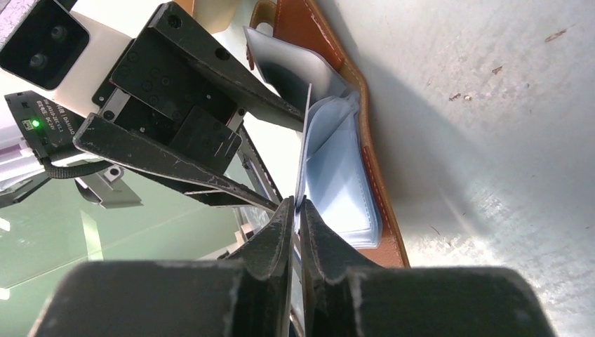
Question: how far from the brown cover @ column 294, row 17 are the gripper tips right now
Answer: approx 0.097 m

